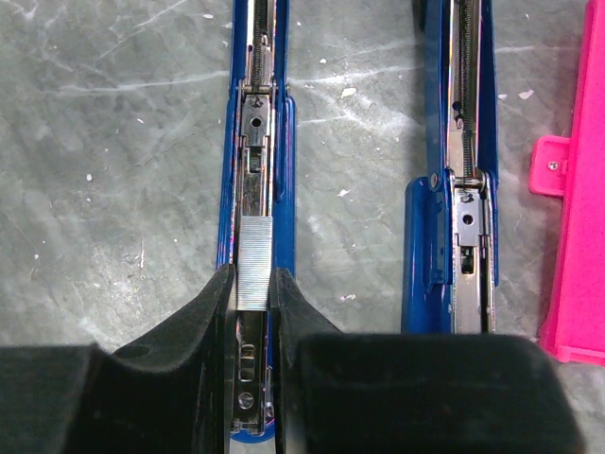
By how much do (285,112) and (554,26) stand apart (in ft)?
0.45

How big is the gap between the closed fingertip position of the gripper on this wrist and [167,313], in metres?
0.06

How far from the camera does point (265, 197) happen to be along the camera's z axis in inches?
6.55

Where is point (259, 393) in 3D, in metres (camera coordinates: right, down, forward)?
(-0.016, 0.060, 0.146)

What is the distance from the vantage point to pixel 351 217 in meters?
0.19

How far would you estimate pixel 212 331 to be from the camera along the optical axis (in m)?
0.09

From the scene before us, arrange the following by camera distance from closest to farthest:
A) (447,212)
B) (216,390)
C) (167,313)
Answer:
1. (216,390)
2. (447,212)
3. (167,313)

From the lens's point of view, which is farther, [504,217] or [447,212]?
[504,217]

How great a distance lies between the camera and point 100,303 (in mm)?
182

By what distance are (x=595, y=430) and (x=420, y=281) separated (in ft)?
0.31

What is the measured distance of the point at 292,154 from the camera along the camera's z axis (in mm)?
185

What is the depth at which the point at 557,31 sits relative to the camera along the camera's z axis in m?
0.20

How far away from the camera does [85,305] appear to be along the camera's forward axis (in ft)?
0.60

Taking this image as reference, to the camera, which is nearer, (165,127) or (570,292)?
(570,292)

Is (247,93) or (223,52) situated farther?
(223,52)

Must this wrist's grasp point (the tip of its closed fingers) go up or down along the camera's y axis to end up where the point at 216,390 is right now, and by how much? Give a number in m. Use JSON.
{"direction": "down", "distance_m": 0.017}

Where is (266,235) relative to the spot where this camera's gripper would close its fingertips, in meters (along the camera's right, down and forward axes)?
(0.003, -0.015, 0.003)

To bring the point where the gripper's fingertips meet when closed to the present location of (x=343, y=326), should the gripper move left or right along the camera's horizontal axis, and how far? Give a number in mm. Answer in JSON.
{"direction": "right", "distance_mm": 34}

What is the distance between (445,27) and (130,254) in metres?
0.17

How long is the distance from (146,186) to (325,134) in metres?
0.09

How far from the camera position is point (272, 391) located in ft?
0.48

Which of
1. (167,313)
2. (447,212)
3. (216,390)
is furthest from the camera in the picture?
(167,313)

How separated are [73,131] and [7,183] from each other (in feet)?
0.13

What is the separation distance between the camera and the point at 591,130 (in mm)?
177

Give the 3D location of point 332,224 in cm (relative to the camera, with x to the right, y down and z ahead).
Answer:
(1.3, -0.1, 18.9)

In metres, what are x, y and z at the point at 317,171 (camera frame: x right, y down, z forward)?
(0.006, -0.026, 0.192)

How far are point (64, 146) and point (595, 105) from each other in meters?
0.24
